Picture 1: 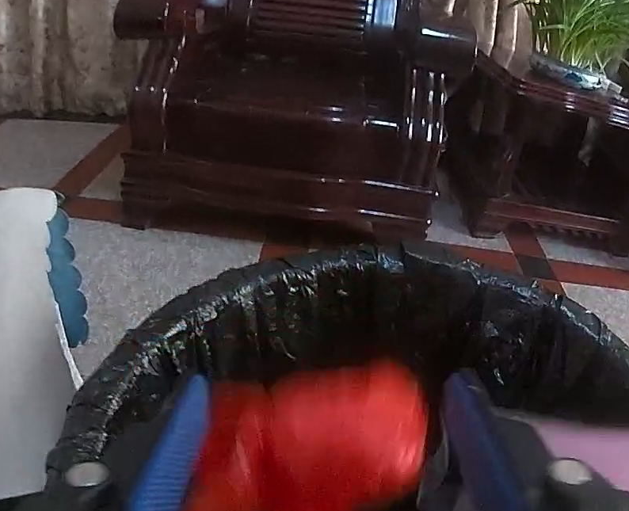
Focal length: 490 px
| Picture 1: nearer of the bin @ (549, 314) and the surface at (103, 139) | the bin @ (549, 314) |
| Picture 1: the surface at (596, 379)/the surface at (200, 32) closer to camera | the surface at (596, 379) |
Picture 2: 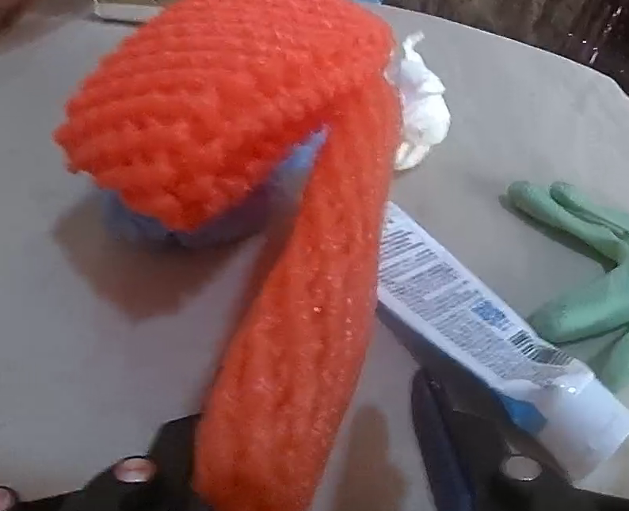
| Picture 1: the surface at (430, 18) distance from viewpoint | 0.94 m |
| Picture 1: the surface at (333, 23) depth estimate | 1.44 m |
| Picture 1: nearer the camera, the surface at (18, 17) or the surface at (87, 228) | the surface at (87, 228) |
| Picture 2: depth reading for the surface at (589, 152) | 0.28 m |
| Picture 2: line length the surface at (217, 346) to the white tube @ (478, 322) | 0.09 m |
